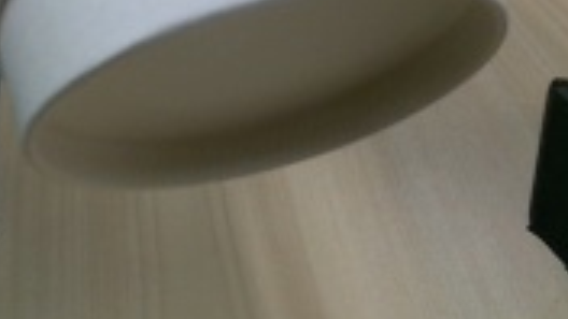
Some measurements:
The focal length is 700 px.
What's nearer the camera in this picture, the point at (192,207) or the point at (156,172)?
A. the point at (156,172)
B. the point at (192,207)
A
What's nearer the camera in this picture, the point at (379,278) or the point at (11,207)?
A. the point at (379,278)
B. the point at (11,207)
A
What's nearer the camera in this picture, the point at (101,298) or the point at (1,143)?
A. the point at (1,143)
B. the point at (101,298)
B
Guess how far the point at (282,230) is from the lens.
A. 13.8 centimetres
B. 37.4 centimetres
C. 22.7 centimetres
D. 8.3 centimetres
C
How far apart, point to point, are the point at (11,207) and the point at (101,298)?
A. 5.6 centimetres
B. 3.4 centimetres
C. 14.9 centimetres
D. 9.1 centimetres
A
